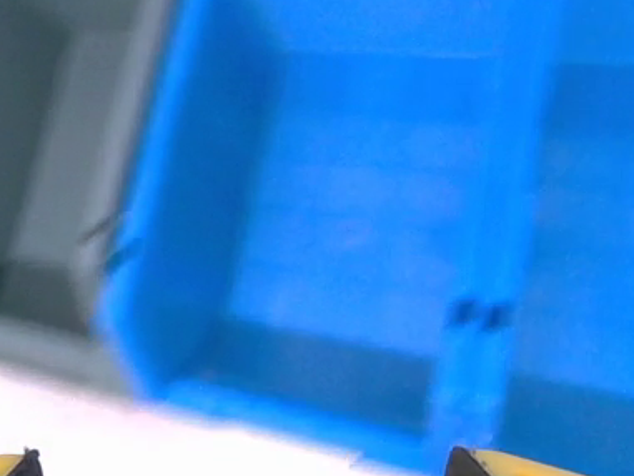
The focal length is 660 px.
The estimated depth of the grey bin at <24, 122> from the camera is 42 cm.
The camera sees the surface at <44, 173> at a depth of 43 cm.
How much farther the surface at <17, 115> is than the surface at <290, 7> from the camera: 5 cm.
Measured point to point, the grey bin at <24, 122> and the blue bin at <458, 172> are 28 cm apart.
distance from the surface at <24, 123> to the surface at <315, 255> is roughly 22 cm
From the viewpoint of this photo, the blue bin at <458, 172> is 37 cm away.
